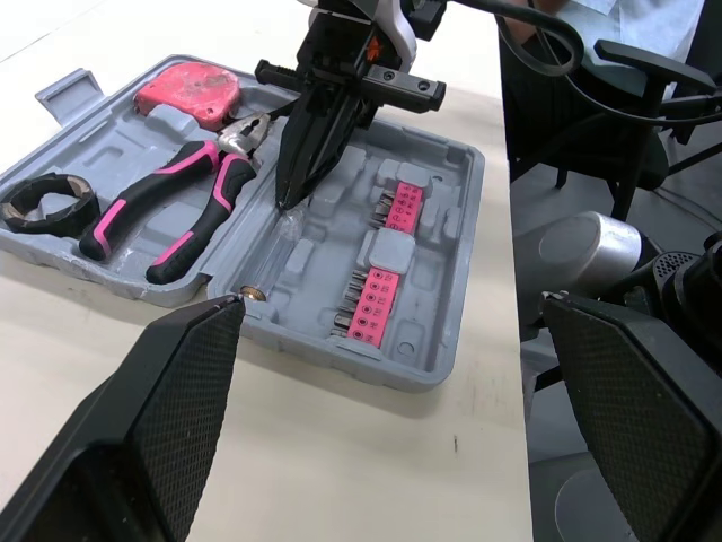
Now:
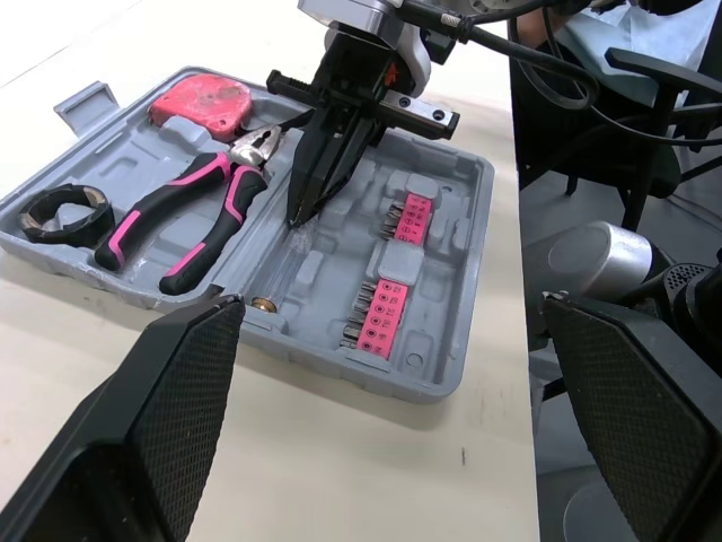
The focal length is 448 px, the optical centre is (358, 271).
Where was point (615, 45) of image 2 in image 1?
[604, 37]
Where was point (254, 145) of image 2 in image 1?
[242, 133]
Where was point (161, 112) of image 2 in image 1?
[147, 100]
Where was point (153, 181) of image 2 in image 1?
[139, 170]
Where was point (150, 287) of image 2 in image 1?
[137, 276]
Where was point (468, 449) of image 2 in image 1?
[460, 438]
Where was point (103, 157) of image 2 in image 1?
[87, 146]
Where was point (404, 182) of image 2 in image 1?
[395, 171]
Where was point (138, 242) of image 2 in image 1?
[124, 231]
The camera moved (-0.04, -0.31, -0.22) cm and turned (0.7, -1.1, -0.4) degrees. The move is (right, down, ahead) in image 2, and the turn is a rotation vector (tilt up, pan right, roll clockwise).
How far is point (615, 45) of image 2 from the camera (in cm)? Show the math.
Match in image 1: (604, 37)
Lens distortion: small
Without the rotation = (604, 37) rotated by (-0.7, 1.1, 0.4) degrees = (615, 43)
Shift in y = 43 - 45 = -2 px, too small to triangulate
Depth ~ 86.5 cm
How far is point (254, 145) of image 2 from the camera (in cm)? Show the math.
Match in image 1: (242, 133)
Lens distortion: small
Without the rotation = (242, 133) rotated by (-0.7, 1.1, 0.4) degrees = (252, 139)
Shift in y = 139 - 145 = -6 px, too small to triangulate
Depth ~ 29.0 cm
